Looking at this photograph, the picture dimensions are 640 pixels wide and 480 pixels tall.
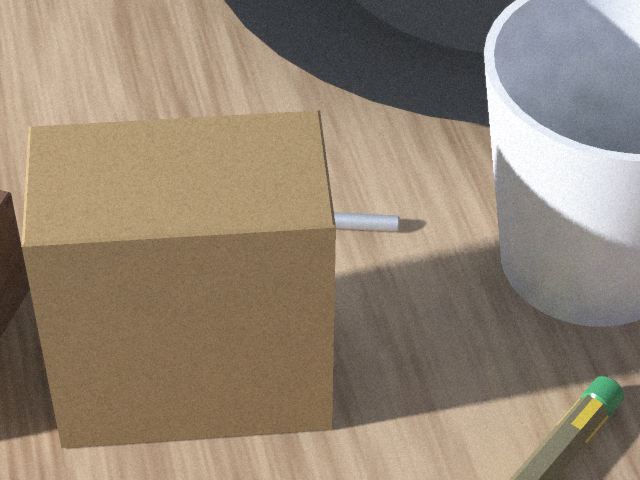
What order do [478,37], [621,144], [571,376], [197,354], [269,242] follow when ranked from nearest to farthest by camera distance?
1. [269,242]
2. [197,354]
3. [571,376]
4. [621,144]
5. [478,37]

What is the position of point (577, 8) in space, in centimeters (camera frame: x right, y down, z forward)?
(8.3, -7.4, 49.4)

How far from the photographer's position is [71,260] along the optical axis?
1.343ft

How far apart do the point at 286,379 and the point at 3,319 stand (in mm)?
103

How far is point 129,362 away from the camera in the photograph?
442mm

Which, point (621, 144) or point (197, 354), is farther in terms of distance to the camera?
point (621, 144)

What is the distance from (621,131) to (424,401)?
0.119m

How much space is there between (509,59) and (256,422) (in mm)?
139

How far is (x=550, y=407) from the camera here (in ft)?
1.581

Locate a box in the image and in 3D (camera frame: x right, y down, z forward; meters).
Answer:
[183,276], at (-0.037, 0.010, 0.418)

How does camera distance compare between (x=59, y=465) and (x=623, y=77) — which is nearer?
(x=59, y=465)

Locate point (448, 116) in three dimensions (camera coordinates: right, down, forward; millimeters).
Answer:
(46, -44, 554)

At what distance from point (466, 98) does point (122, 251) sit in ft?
0.640

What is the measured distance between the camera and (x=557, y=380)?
19.27 inches

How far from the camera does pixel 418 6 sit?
2.013 feet

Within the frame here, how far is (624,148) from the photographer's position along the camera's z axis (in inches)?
20.71

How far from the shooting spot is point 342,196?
0.546m

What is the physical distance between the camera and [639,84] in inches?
20.07
